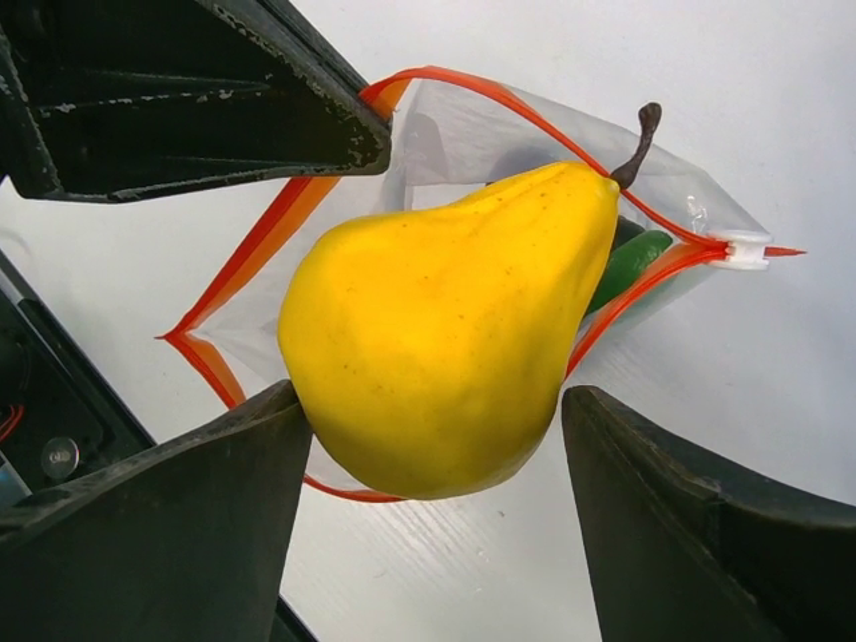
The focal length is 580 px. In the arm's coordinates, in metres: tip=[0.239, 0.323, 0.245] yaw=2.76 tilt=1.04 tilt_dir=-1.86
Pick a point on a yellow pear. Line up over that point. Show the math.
Yellow pear: pixel (439, 294)
Where the gripper would land: (435, 388)
Gap right in the picture: about 0.007 m
Gap up in the picture: about 0.017 m
Picture right, in the arm's axes = (cos(yaw), sin(yaw)) = (cos(2.76), sin(2.76)) = (-0.928, 0.372)
Picture up, in the arm's axes = (-sin(yaw), cos(yaw)) = (-0.372, -0.928)
Move = gap right * picture right + gap up * picture up = 0.007 * (-0.928, 0.372) + 0.017 * (-0.372, -0.928) = (-0.013, -0.013) m
New position = tip + move = (0.239, 0.323) + (-0.013, -0.013) = (0.226, 0.310) m
Distance to move = sqrt((-0.013)^2 + (-0.013)^2) = 0.018 m
Lined up before the move (within 0.02 m)? 0.018 < 0.02, so yes
